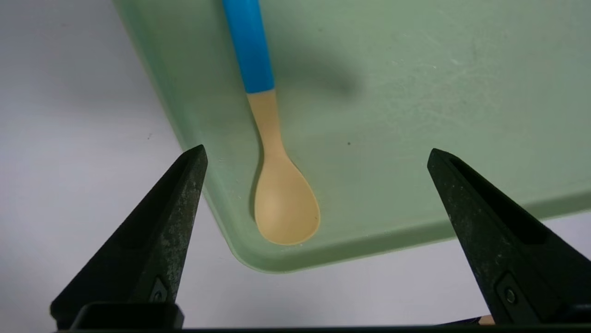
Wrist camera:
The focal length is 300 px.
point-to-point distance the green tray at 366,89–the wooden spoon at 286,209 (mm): 86
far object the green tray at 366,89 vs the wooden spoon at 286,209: wooden spoon
